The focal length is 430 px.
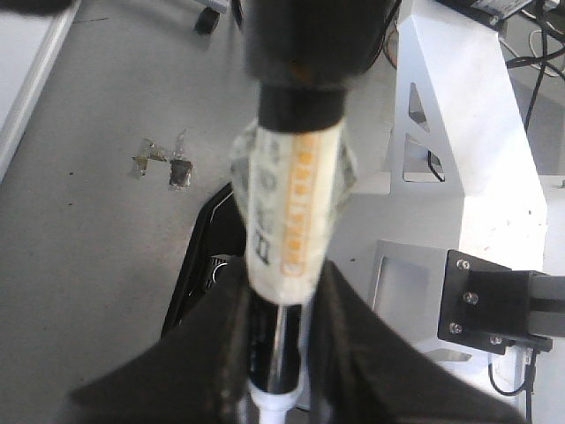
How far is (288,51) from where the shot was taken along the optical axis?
0.067m

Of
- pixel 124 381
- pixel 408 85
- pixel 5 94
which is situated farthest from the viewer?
pixel 408 85

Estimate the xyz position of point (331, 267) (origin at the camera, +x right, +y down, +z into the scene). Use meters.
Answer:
(0.012, 0.019, 0.110)

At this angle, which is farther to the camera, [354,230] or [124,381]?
[354,230]

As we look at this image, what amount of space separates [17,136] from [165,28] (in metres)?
0.878

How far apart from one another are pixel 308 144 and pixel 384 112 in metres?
1.300

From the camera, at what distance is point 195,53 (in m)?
1.150

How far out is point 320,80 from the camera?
6.9 cm

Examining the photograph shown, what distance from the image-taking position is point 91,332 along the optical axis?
36.51 inches

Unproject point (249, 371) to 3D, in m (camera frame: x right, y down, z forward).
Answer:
(-0.009, 0.046, 0.112)

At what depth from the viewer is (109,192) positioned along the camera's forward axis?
1003 millimetres

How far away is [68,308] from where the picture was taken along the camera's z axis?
0.924 meters

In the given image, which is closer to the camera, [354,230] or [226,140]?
[354,230]

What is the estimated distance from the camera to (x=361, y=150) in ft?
4.158

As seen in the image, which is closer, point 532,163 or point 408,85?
point 408,85

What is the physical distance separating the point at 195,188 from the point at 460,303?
2.686 ft

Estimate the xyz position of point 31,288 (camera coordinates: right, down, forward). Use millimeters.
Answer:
(-525, 200, 910)

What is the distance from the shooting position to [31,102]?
35.5 centimetres

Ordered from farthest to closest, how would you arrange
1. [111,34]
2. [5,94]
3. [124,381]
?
[111,34] > [5,94] > [124,381]

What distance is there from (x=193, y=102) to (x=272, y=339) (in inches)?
42.56

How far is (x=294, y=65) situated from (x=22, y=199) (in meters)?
1.040

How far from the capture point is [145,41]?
1108 mm

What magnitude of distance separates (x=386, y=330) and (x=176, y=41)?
1171 mm
